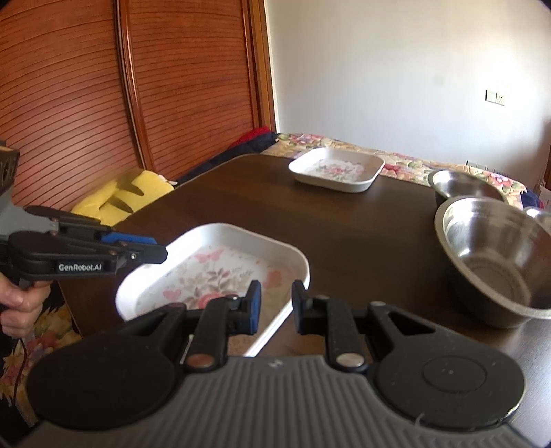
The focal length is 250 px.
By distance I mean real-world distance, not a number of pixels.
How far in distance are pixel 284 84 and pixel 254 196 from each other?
2.118m

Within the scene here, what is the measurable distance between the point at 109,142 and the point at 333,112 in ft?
5.922

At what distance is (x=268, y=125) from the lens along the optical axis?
139.2cm

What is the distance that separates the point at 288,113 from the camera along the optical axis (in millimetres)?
2227

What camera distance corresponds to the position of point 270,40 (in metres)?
1.879

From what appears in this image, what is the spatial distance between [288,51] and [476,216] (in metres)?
2.261

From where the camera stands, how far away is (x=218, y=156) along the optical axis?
1070mm

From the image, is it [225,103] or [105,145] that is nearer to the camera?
[105,145]

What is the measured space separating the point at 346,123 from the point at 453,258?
6.872 ft

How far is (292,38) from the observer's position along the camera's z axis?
1.776 metres

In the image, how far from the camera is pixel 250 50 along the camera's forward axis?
108.5 cm

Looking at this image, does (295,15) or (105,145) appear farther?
(295,15)

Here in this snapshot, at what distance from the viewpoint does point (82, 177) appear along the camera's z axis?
25.78 inches

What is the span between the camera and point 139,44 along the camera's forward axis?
63.0cm

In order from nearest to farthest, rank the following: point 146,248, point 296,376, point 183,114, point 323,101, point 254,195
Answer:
point 296,376, point 146,248, point 254,195, point 183,114, point 323,101

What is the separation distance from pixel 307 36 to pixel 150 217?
2.142 metres

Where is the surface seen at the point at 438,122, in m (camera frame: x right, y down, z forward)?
(1.234, -0.804, 1.552)

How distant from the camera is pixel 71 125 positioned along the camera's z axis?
56.1 cm

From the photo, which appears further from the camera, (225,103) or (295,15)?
(295,15)

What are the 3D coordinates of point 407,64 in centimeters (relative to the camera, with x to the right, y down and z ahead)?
(97.3, -122.3, 144.7)

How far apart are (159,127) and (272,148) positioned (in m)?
0.579

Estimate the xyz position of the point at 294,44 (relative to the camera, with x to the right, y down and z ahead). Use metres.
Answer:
(0.136, -1.594, 1.805)

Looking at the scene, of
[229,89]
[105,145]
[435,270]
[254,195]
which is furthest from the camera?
[229,89]
